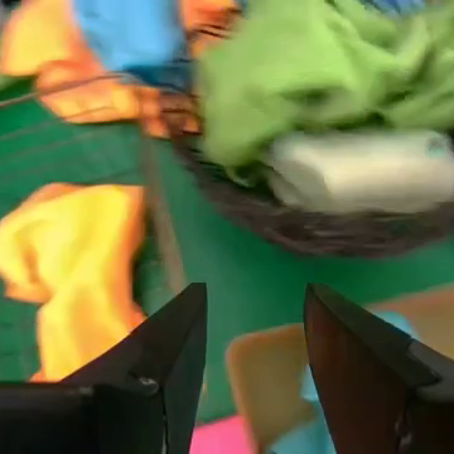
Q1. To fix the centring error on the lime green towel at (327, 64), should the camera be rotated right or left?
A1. right

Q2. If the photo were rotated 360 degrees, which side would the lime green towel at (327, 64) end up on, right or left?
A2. right

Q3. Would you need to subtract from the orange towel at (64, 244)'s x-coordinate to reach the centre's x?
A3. no

